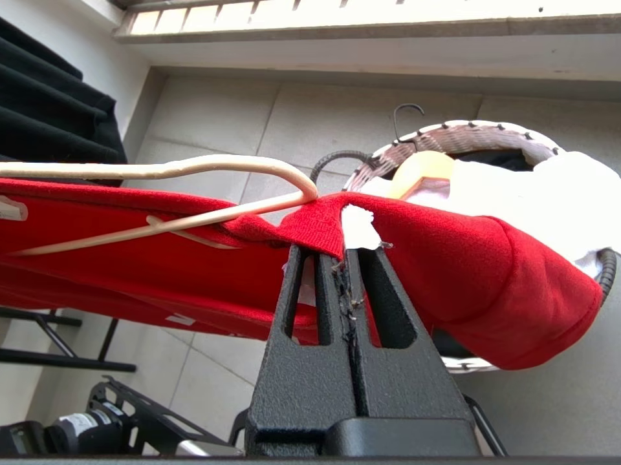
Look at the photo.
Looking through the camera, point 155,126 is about 1.599 m away.
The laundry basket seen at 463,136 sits 0.640 m from the camera.
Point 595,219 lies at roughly 0.481 m from the camera.
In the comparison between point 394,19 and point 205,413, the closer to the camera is point 394,19.
